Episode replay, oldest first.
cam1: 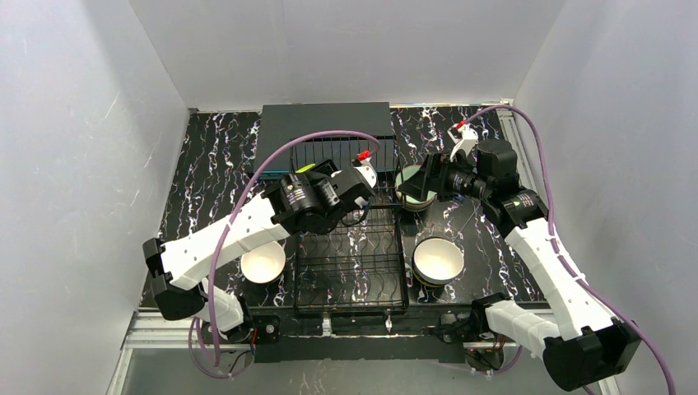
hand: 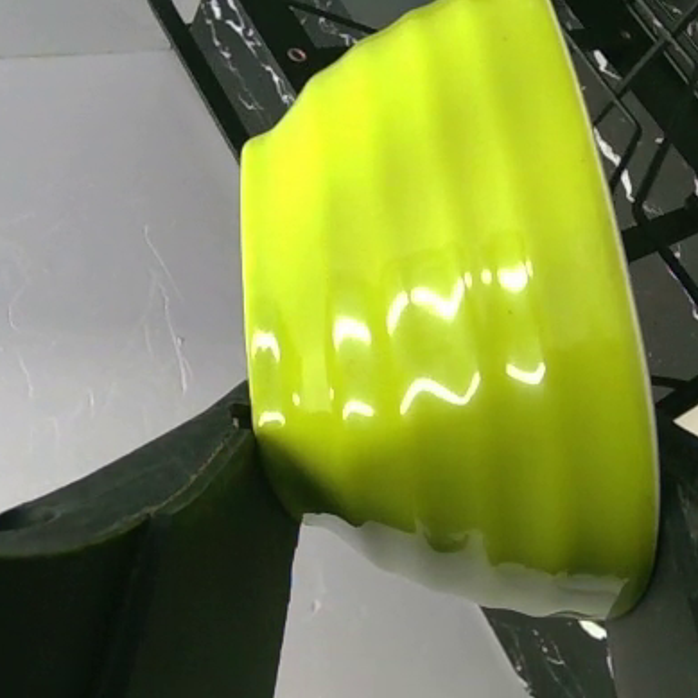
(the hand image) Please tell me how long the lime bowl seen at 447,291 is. I'd guess 0.083m.
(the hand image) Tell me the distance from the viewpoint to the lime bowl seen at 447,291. That's 0.093m.
